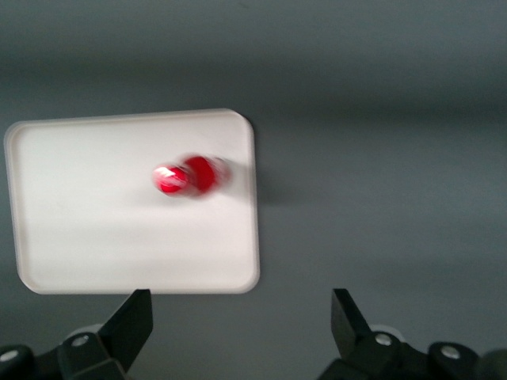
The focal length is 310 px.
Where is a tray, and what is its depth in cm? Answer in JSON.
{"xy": [95, 237], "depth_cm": 46.3}
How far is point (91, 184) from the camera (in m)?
0.456
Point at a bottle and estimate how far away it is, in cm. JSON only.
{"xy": [192, 176], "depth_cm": 29.2}
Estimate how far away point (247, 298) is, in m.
0.464
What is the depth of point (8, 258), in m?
0.475
